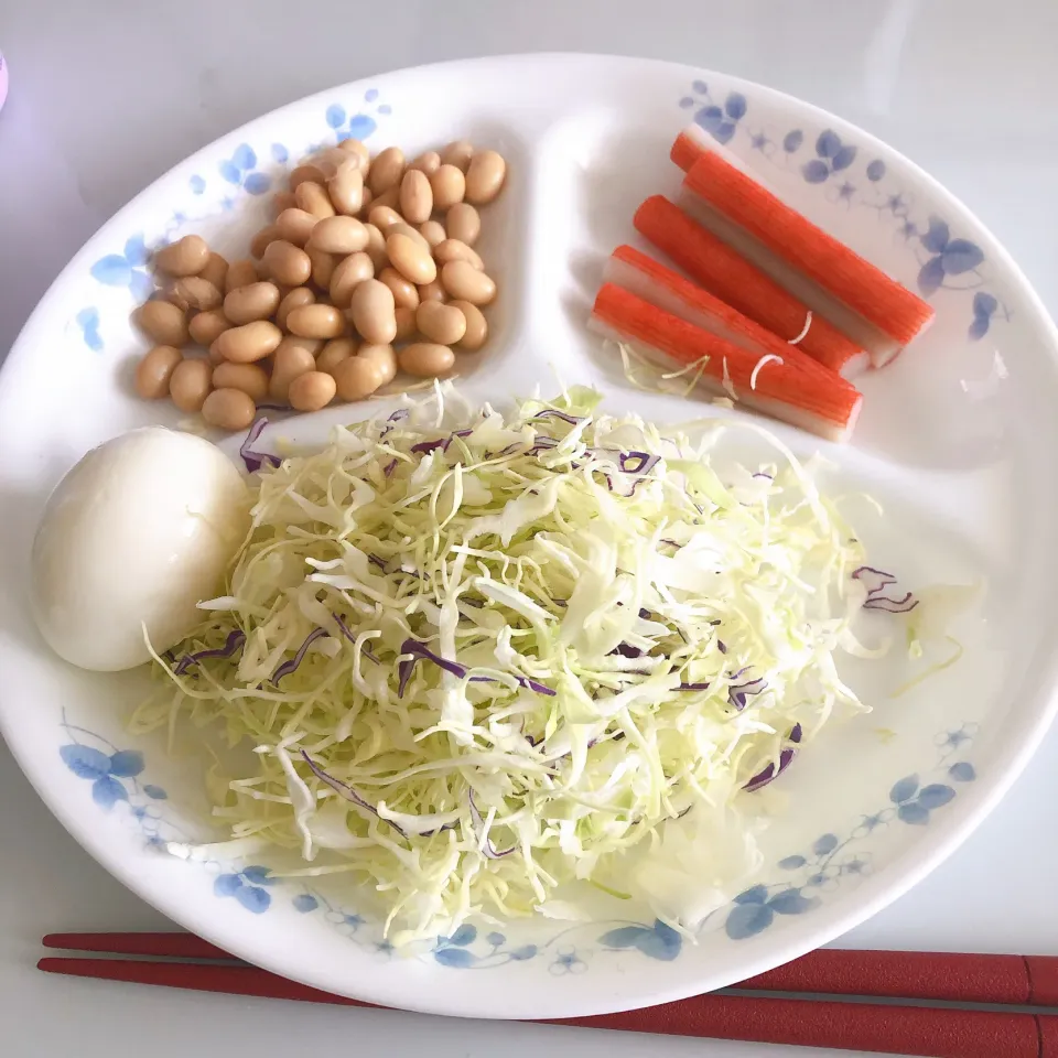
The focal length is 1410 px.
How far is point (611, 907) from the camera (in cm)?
28.5
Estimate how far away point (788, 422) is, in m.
0.349
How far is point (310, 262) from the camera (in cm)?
35.7
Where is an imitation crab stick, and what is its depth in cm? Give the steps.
Pixel: (733, 365)
Edge pixels: (596, 303), (854, 422)
Size in pixels = sqrt((854 - 596)^2 + (422 - 303)^2) = 284 px
True size ≈ 7.1 cm
Depth = focal length * true size / size in pixels = 1410 * 7.1 / 284 = 35.2 cm
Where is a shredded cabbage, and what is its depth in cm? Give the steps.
Pixel: (519, 658)
Edge pixels: (133, 724), (861, 603)
Size in pixels = sqrt((861 - 133)^2 + (724 - 603)^2) = 738 px
True size ≈ 15.0 cm
Depth = focal length * true size / size in pixels = 1410 * 15.0 / 738 = 28.7 cm
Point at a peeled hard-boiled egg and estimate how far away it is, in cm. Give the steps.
Pixel: (136, 546)
Edge pixels: (61, 656), (206, 442)
Size in pixels = sqrt((206 - 61)^2 + (656 - 442)^2) = 258 px
True size ≈ 5.4 cm
Depth = focal length * true size / size in pixels = 1410 * 5.4 / 258 = 29.5 cm
